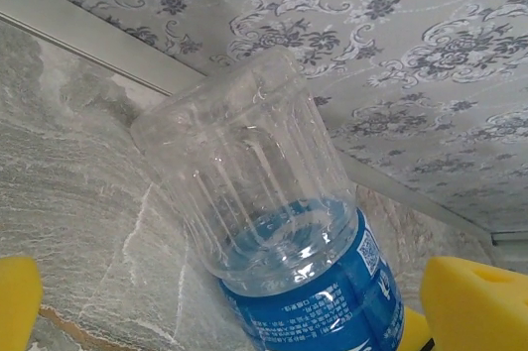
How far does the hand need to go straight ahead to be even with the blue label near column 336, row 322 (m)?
Approx. 0.023 metres.

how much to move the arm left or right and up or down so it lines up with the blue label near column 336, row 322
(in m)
0.037 metres to the right, 0.045 metres down.

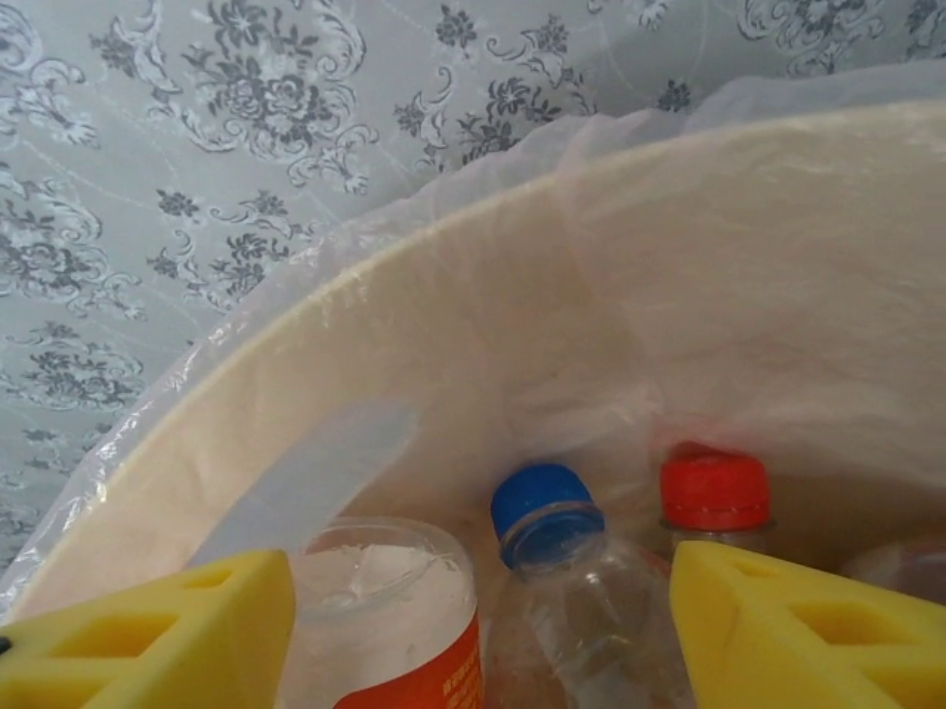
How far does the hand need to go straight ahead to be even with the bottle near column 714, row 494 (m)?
Approx. 0.061 metres.

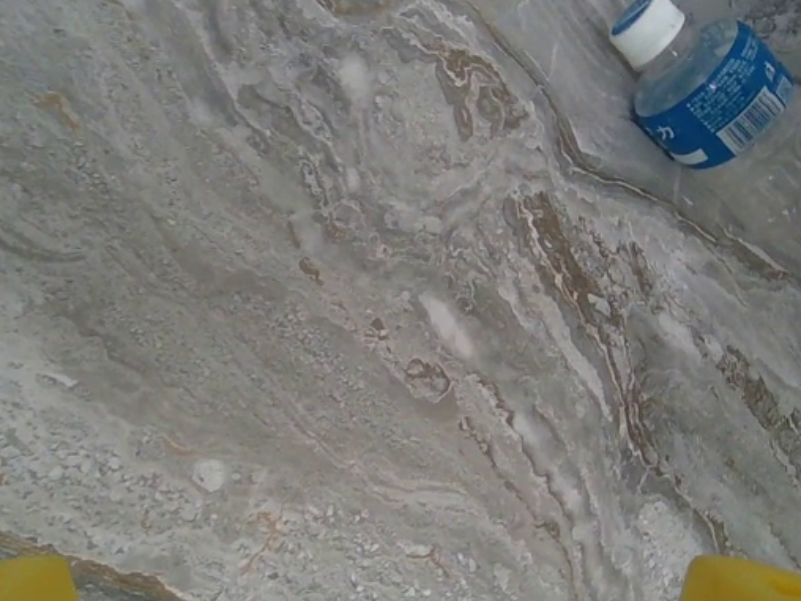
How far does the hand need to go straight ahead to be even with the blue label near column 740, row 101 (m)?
Approx. 0.265 metres.

